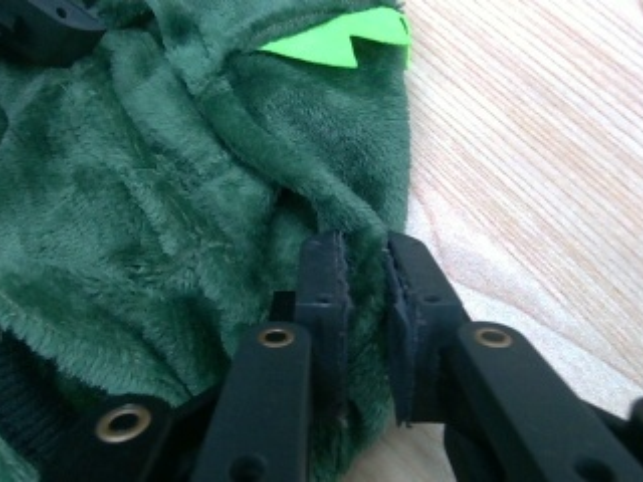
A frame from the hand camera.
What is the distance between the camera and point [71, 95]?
approximately 4.4in
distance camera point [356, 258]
approximately 3.6in
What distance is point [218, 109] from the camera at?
approximately 4.1in
